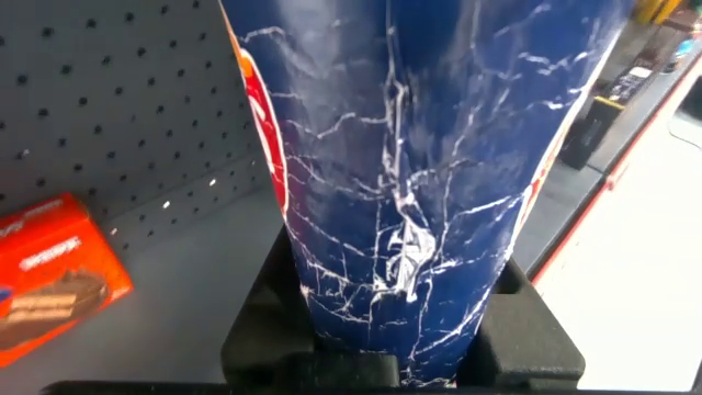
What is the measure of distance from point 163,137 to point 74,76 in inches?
3.14

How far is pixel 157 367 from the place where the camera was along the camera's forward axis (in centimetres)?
28.6

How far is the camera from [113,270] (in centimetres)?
30.2

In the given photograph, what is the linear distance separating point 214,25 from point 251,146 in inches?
5.07

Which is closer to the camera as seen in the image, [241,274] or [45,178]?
[45,178]

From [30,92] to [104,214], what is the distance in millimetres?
114

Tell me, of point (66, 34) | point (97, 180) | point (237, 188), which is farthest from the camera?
point (237, 188)

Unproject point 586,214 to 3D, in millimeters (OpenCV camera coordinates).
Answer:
(277, 12, 415)

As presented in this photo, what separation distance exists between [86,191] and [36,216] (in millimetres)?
40

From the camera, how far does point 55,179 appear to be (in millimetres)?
269

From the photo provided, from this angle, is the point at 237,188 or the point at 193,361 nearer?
the point at 193,361

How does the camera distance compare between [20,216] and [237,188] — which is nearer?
[20,216]

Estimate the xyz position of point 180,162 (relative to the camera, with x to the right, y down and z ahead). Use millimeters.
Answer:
(-153, -38, 338)

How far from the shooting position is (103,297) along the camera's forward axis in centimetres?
30.9

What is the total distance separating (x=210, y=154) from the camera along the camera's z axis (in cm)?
35.7

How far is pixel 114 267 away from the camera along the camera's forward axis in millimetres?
301

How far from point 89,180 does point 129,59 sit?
0.331 feet

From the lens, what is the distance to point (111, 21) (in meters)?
0.24

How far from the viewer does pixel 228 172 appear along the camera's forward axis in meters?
0.39

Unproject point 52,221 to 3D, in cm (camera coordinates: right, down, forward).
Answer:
(-20.6, 1.2, 25.6)

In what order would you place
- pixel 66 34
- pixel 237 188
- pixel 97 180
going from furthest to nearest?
pixel 237 188 > pixel 97 180 > pixel 66 34

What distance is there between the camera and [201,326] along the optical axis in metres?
0.31

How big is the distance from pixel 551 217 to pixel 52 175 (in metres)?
0.48
